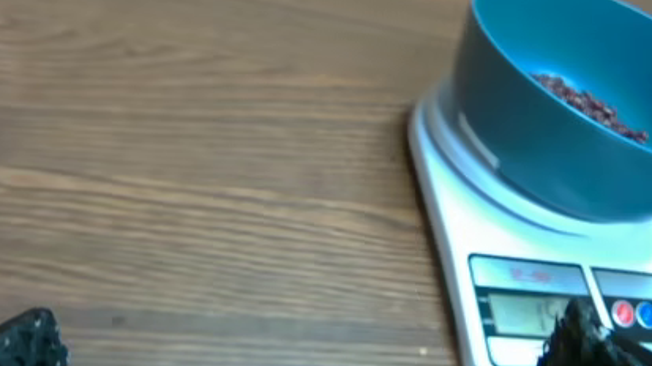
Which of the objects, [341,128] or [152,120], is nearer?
[152,120]

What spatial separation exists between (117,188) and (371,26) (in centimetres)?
27.0

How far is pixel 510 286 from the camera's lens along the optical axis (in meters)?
0.252

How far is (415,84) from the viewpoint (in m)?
0.390

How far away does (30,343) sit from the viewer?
8.6cm

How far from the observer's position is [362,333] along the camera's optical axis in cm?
23.5

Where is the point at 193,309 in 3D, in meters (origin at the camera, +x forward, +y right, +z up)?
(0.219, -0.056, -0.054)

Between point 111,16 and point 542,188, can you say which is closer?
point 542,188

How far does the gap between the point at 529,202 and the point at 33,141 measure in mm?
253

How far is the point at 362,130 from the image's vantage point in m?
0.333

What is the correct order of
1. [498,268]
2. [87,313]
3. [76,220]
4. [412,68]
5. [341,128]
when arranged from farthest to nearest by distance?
[412,68], [341,128], [498,268], [76,220], [87,313]

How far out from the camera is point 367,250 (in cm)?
26.7

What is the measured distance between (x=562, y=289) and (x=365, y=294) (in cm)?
10.0

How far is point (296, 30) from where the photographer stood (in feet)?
1.303

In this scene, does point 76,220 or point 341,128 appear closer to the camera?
point 76,220

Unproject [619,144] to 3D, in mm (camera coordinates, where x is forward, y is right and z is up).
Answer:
(209, 119, 16)

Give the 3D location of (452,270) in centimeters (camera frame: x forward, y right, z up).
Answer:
(25.3, 6.1, -4.2)

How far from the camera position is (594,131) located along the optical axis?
21.1cm

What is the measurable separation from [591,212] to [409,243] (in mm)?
89

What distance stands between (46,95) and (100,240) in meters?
0.104

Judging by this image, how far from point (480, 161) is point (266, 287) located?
13.1 centimetres

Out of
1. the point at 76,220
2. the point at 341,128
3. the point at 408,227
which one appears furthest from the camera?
the point at 341,128

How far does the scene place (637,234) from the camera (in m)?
0.300
